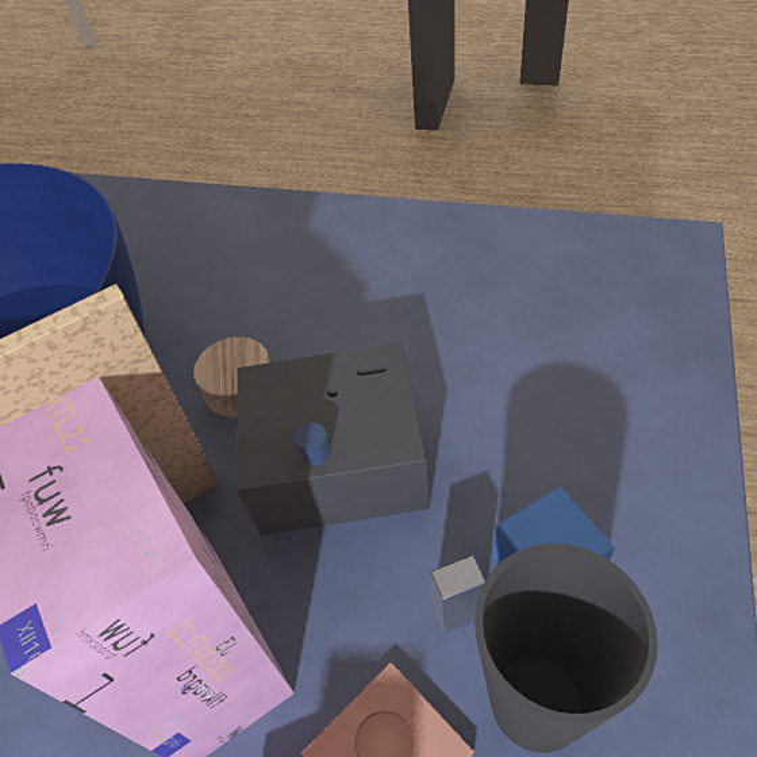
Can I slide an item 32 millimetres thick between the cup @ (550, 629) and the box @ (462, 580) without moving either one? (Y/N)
N
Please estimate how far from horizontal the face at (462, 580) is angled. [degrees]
~1°
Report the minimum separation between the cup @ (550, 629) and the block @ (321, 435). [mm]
~91 millimetres
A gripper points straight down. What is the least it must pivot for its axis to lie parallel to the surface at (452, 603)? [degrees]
~1°
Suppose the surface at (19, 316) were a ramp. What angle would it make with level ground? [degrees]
~0°
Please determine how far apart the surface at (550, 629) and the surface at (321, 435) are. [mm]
~149 millimetres
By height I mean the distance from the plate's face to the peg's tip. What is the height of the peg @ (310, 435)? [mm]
~17 millimetres
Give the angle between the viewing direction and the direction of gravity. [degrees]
~38°
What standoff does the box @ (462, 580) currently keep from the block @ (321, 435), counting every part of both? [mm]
~57 millimetres
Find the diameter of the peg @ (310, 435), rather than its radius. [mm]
~17 millimetres
